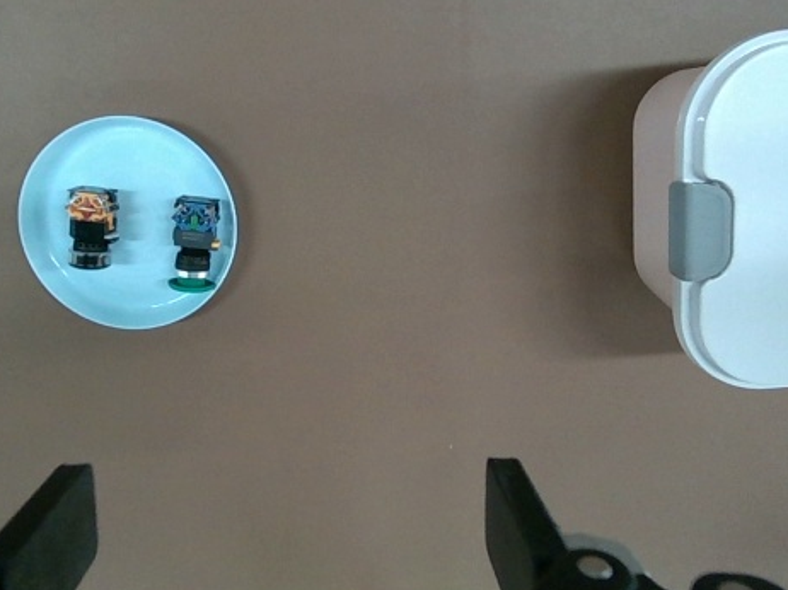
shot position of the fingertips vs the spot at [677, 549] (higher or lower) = higher
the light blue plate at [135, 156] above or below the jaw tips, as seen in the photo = above
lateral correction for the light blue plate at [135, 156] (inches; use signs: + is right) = -6.3
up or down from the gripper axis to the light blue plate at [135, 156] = up
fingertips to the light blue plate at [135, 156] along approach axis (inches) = 15.9
